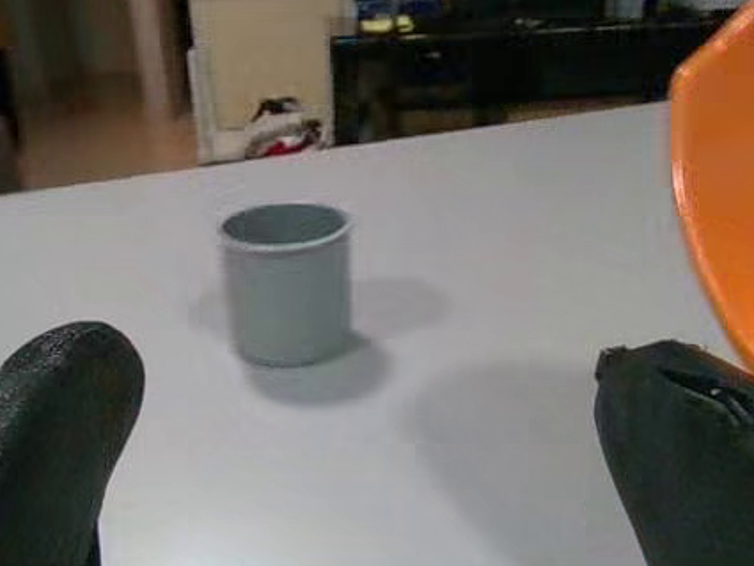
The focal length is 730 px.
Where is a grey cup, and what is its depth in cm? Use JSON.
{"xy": [284, 249], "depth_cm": 37.6}
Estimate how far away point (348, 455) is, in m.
0.336
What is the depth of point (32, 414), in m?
0.072
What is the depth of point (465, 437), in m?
0.341
